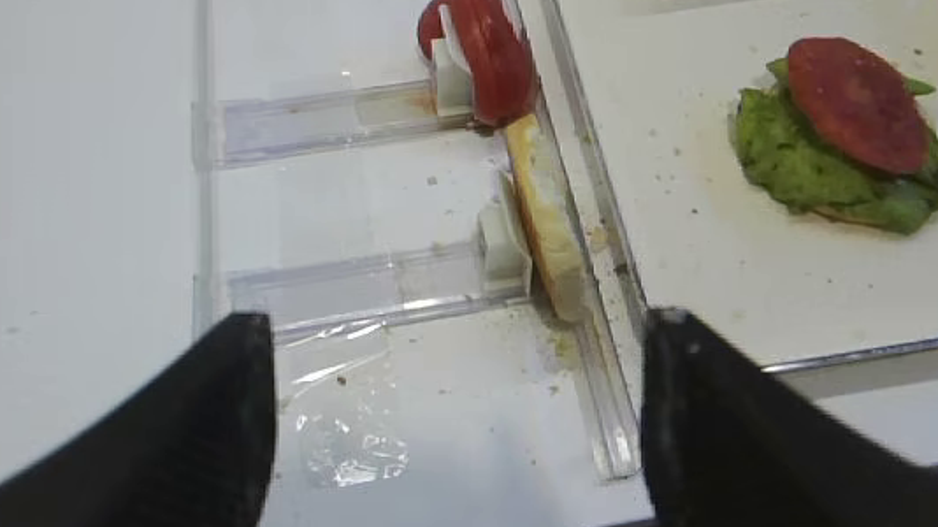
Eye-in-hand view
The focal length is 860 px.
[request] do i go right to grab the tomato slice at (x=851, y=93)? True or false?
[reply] True
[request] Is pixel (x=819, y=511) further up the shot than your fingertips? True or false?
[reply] False.
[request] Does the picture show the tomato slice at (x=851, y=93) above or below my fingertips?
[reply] Above.
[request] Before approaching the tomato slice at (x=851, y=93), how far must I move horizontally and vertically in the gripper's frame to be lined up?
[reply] 19.0 centimetres right / 4.5 centimetres down.
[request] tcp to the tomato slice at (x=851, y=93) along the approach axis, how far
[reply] 29.0 centimetres forward.
